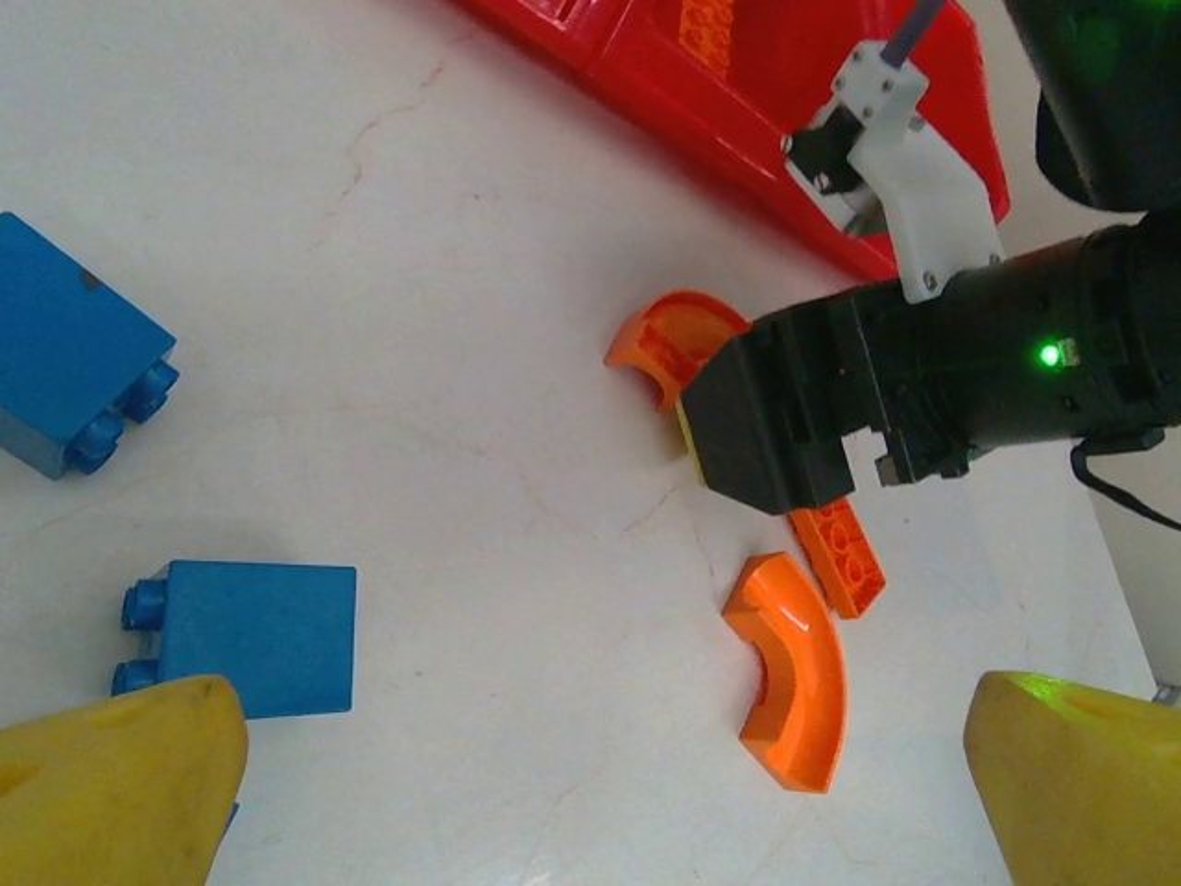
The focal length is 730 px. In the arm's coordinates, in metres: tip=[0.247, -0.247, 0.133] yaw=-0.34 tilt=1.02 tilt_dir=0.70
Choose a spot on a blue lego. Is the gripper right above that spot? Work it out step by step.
Blue lego: at (268, 626)
Going straight down, the gripper lands at: (302, 723)
Error right in the image ~ -0.020 m
Error up in the image ~ 0.020 m
Image right, in the arm's axes = (cos(yaw), sin(yaw)) = (cos(-0.34), sin(-0.34)) = (0.943, -0.333)
Image up, in the arm's axes = (-sin(yaw), cos(yaw)) = (0.333, 0.943)
Move = error right * image right + error up * image up = -0.020 * (0.943, -0.333) + 0.020 * (0.333, 0.943) = (-0.012, 0.026) m
New position = tip + move = (0.247, -0.247) + (-0.012, 0.026) = (0.235, -0.221) m
Distance to move = sqrt((-0.012)**2 + 0.026**2) = 0.029 m
Lined up (within 0.02 m)? 0.029 >= 0.02, so no
